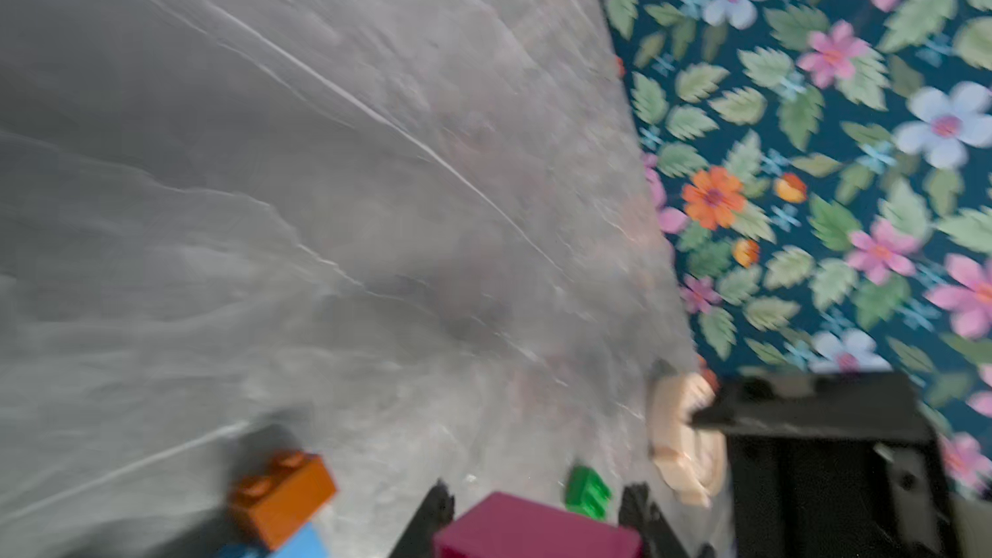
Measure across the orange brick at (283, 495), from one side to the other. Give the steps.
True size: about 2.7 cm
Opposite edges: (265, 474), (307, 523)
Apparent size = sqrt((307 - 265)^2 + (523 - 474)^2) = 65 px
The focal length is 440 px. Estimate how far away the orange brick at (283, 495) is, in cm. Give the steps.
Depth = focal length * true size / apparent size = 440 * 2.7 / 65 = 18.3 cm
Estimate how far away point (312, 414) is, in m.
0.229
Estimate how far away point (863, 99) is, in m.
0.560
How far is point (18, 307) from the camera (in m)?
0.159
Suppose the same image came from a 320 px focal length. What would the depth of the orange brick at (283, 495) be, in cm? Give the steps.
Depth = focal length * true size / apparent size = 320 * 2.7 / 65 = 13.3 cm
